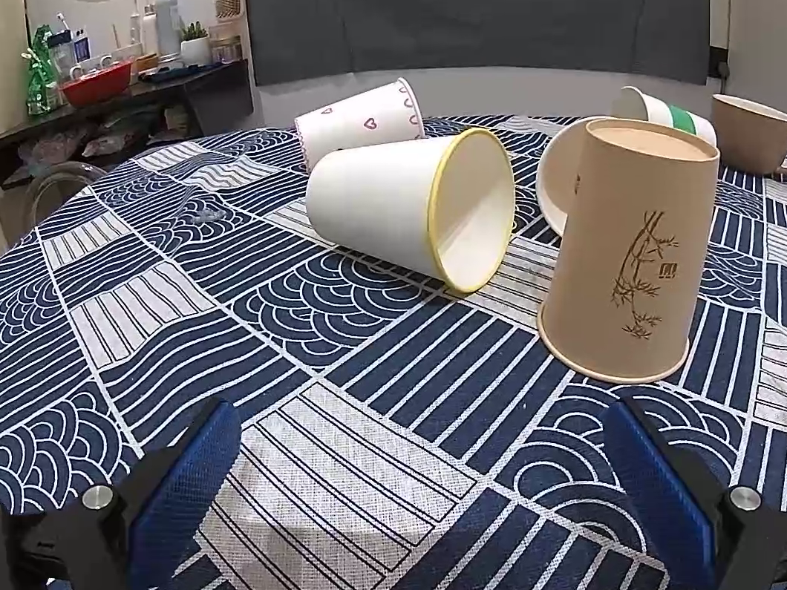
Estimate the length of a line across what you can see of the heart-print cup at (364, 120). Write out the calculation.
Real size ≈ 9.1 cm
Edge pixels: (300, 139), (418, 106)
Apparent size = √((418 − 300)² + (139 − 106)²) = 123 px
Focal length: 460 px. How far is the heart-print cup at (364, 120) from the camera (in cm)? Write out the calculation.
Distance from the camera = focal length × real size / apparent size = 460 × 9.1 / 123 = 34.0 cm
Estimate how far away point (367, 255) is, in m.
0.252
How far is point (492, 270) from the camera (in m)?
0.229
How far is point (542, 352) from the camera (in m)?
0.180
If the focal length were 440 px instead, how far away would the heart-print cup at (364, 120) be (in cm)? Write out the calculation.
Distance from the camera = focal length × real size / apparent size = 440 × 9.1 / 123 = 32.6 cm
